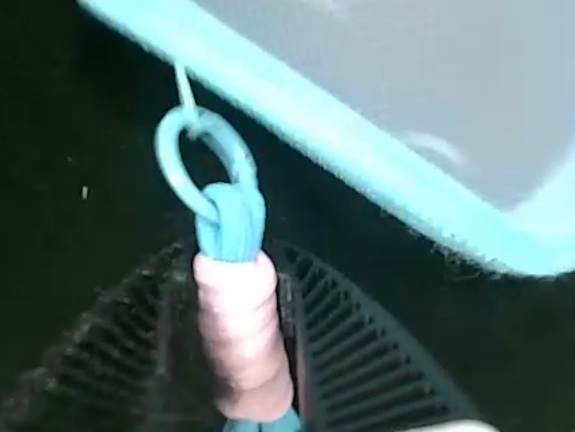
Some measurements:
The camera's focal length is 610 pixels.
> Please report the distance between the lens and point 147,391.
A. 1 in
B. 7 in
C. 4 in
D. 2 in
C.
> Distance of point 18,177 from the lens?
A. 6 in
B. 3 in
A.
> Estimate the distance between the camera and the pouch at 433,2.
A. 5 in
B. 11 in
A.
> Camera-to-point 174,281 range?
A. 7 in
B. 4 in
B.
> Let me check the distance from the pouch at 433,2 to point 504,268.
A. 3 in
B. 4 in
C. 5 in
A.
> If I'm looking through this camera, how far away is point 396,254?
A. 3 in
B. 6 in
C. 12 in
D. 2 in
B.
